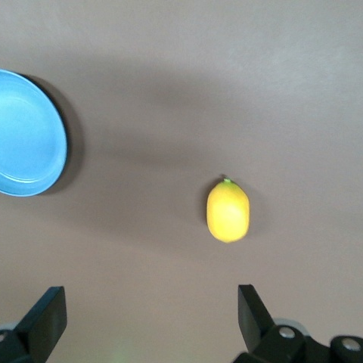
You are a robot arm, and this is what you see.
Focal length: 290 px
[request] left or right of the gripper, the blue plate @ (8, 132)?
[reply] Left.
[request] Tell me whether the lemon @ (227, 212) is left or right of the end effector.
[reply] Right.
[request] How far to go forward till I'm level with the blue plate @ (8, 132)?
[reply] 324 mm.
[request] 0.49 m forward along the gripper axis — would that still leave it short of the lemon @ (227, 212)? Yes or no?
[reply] No.
